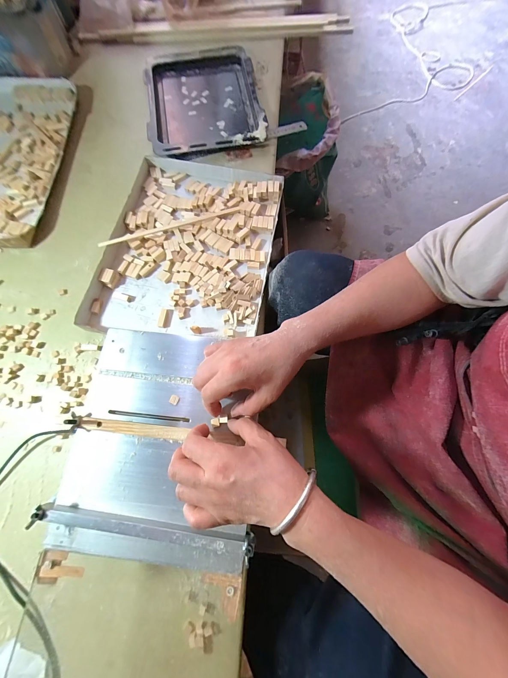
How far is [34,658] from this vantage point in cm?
32.5

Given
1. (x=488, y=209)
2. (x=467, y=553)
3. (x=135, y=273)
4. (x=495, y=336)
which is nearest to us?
(x=495, y=336)

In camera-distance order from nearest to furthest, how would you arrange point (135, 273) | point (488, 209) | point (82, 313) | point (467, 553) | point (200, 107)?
point (488, 209) → point (467, 553) → point (82, 313) → point (135, 273) → point (200, 107)

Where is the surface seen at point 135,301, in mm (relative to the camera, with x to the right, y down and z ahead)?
(-225, -70, 482)

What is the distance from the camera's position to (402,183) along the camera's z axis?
1.532 m

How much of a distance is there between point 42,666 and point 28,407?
1.098ft

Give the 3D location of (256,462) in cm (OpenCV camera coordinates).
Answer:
(0.3, 11.8, 24.4)

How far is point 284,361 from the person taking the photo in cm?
28.3

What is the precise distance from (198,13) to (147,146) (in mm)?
491

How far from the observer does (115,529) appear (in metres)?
0.278

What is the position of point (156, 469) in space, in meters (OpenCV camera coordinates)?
(-0.120, 0.160, 0.313)

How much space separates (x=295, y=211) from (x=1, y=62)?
1087 mm

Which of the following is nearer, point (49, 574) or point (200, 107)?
point (49, 574)

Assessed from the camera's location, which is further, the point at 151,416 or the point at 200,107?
the point at 200,107

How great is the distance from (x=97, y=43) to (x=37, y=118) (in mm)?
303

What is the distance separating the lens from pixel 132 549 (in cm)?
29.1

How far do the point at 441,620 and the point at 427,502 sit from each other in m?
0.145

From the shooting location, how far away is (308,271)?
38.1cm

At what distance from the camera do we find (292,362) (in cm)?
28.6

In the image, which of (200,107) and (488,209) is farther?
(200,107)

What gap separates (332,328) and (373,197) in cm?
160.8

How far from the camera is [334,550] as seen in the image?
0.715 feet

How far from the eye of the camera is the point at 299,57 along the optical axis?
1343 mm
